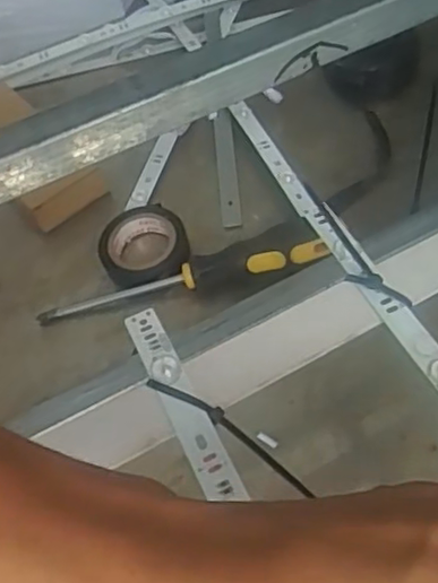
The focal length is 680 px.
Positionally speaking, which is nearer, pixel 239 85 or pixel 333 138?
pixel 239 85

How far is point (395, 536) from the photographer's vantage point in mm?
159

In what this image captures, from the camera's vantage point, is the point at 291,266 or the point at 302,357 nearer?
the point at 302,357

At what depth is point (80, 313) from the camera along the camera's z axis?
1.522ft

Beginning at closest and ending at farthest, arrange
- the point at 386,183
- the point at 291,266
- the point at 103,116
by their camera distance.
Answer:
the point at 103,116 → the point at 291,266 → the point at 386,183

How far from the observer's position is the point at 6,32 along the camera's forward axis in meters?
0.617

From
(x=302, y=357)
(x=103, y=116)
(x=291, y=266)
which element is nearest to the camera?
(x=103, y=116)

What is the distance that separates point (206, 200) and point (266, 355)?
0.709 ft

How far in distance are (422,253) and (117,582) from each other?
0.720 feet

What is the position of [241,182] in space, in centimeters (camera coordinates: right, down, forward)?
(1.7, -8.1, 49.8)

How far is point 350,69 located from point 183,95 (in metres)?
0.284

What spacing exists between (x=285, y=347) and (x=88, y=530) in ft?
0.510

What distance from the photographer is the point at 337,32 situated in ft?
0.901

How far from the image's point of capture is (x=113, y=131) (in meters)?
0.265

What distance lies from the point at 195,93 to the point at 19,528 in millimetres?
172

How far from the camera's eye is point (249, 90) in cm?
27.8

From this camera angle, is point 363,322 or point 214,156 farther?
point 214,156

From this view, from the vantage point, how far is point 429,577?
14.8 cm

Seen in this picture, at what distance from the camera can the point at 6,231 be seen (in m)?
0.529

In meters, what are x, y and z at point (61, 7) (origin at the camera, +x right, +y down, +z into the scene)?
(-0.145, -0.263, 0.618)

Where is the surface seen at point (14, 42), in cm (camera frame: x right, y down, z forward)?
(-18.8, -23.0, 62.3)

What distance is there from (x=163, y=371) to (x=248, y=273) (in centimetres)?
14.7

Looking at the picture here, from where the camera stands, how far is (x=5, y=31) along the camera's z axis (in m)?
0.616
